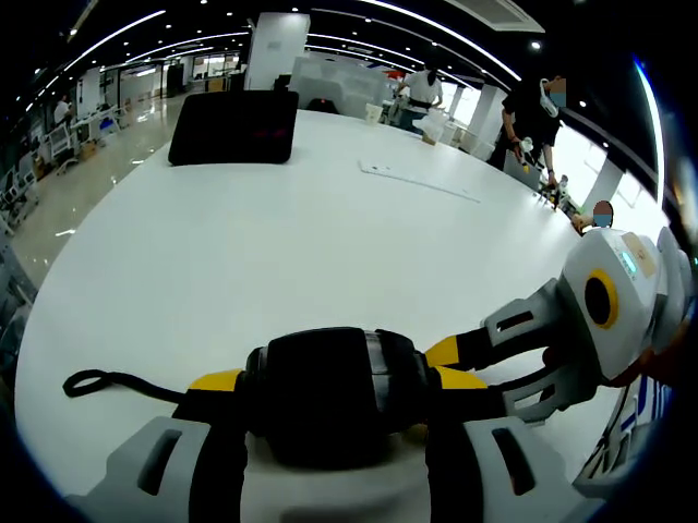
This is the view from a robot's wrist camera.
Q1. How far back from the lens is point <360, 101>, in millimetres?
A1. That's 862 millimetres.

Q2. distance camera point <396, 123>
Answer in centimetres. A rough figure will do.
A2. Roughly 244 centimetres.

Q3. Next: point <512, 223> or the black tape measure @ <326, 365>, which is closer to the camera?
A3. Closer: the black tape measure @ <326, 365>

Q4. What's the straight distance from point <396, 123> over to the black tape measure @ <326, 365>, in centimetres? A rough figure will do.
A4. Roughly 307 centimetres in a straight line.

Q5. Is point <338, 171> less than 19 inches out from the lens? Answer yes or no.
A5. Yes.

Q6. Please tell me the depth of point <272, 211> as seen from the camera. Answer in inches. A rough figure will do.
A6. 10 inches, roughly.

